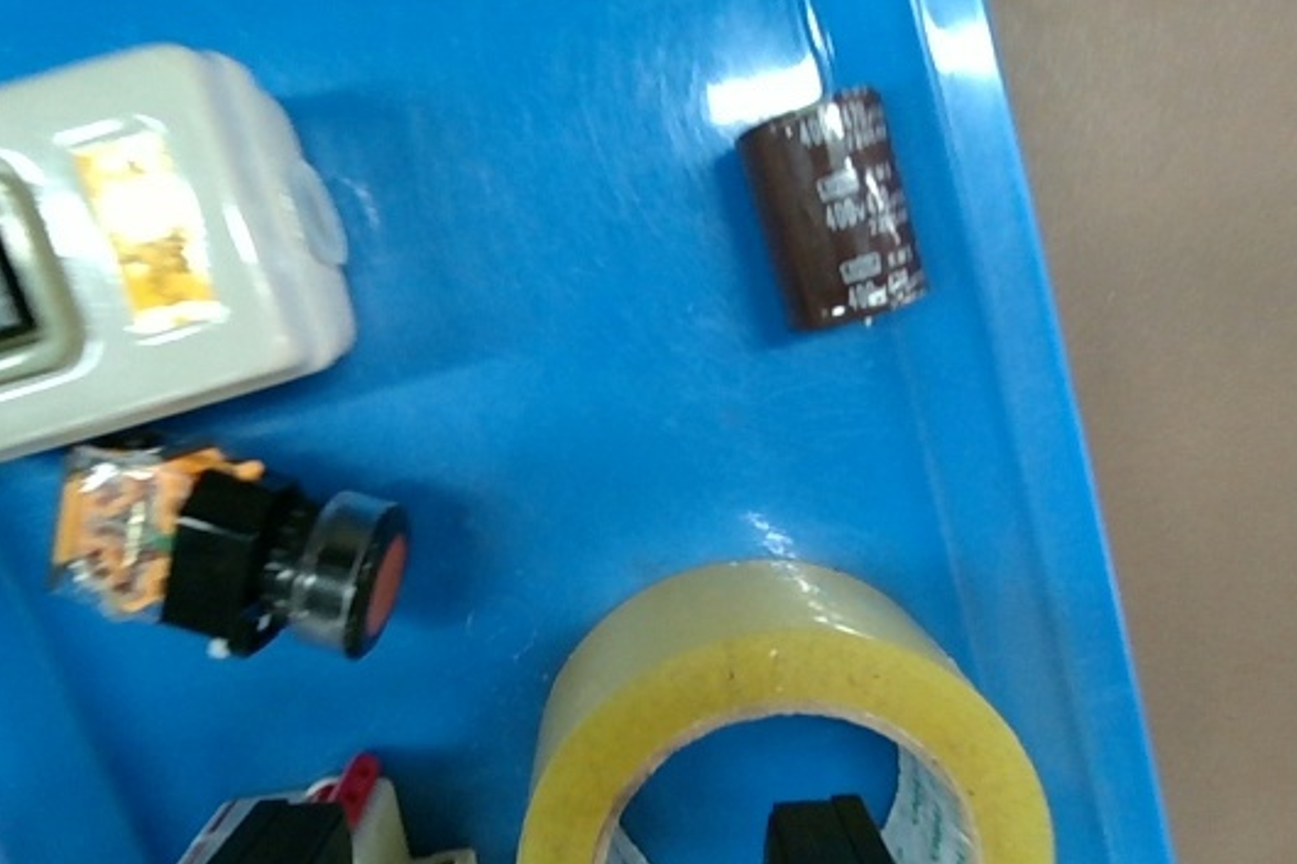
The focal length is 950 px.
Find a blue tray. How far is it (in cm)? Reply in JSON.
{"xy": [561, 263], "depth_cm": 20.8}
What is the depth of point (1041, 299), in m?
0.187
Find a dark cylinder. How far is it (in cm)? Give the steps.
Position in the image: (833, 214)
Endpoints: (805, 108), (869, 319)
Span in the image = sqrt((869 - 805)**2 + (319 - 108)**2) = 220 px
Real span ~ 4.2 cm
Distance = focal length * real span / span in the image = 950 * 4.2 / 220 = 18.1 cm
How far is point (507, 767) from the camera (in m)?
0.237
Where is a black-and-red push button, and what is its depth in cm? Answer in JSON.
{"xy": [270, 569], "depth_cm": 19.4}
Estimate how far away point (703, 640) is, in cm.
18.9
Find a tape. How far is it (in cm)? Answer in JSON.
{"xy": [759, 627], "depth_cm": 18.8}
